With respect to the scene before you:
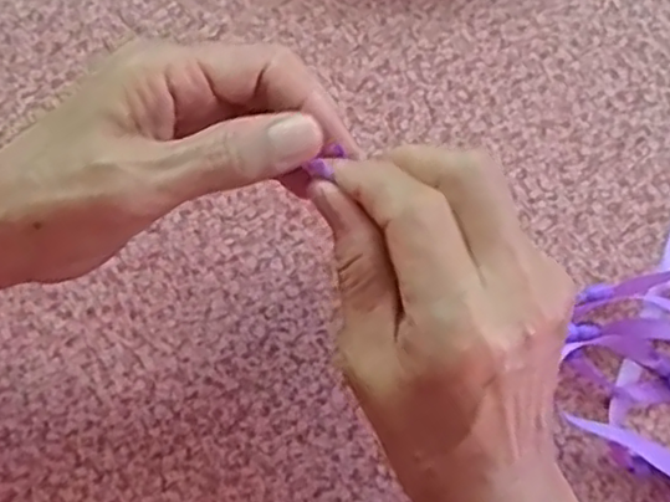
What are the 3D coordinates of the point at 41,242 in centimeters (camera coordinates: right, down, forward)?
(-9.5, -0.4, 25.5)

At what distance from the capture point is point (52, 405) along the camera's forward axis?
14.02 inches

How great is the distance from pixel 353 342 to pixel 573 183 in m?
0.16

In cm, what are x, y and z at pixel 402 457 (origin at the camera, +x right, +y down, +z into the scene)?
(2.2, 6.6, 26.2)

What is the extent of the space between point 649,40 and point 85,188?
288 mm

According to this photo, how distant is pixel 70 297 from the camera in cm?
36.3

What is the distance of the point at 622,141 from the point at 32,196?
0.27 metres

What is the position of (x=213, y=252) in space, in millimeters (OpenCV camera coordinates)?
(-57, -1, 366)

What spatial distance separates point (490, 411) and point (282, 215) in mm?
156

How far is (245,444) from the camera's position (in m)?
0.35

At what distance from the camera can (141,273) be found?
1.194 ft

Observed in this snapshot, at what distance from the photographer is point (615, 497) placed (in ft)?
1.15

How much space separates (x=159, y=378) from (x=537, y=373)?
0.18 metres

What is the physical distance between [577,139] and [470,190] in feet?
0.49

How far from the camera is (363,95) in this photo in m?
0.38

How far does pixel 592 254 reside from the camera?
0.36 m

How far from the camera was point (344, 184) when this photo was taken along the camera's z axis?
10.17 inches

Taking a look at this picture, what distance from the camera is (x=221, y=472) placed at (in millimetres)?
353
